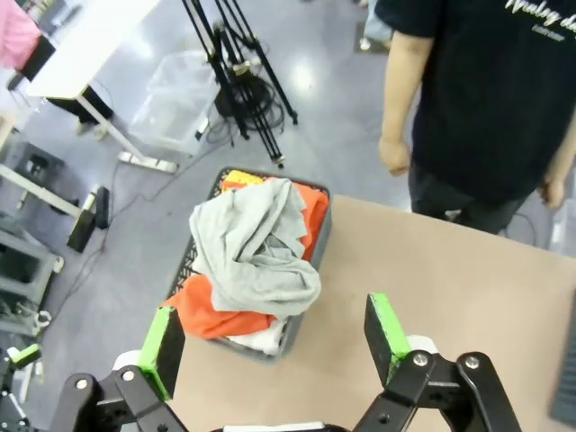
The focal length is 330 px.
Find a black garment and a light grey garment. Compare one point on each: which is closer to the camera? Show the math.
Black garment: at (497, 107), depth: about 45.2 cm
Light grey garment: at (248, 229), depth: about 39.2 cm
Comparison: 39.2 < 45.2
Closer: light grey garment
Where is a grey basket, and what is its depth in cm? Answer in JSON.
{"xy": [184, 269], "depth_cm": 54.9}
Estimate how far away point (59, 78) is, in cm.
114.4
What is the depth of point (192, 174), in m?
1.852
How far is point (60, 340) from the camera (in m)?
1.653
